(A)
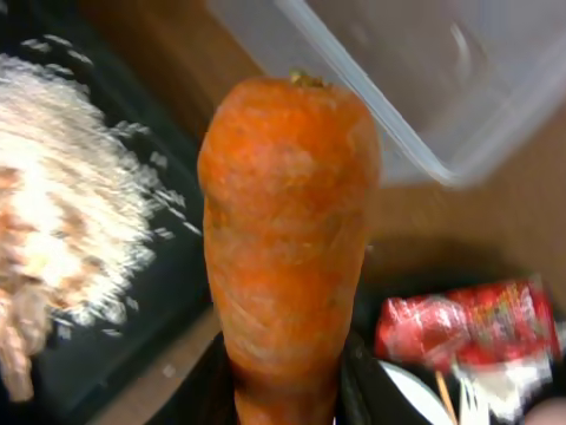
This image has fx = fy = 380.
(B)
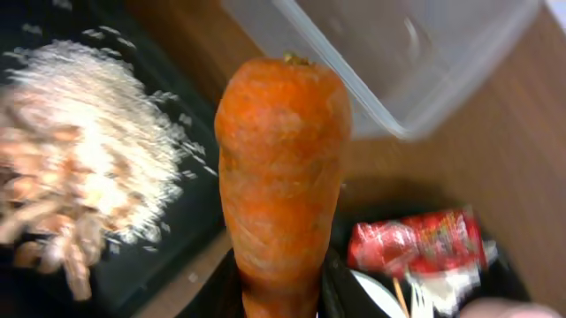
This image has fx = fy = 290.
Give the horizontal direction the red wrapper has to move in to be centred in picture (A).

left

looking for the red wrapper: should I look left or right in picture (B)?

right

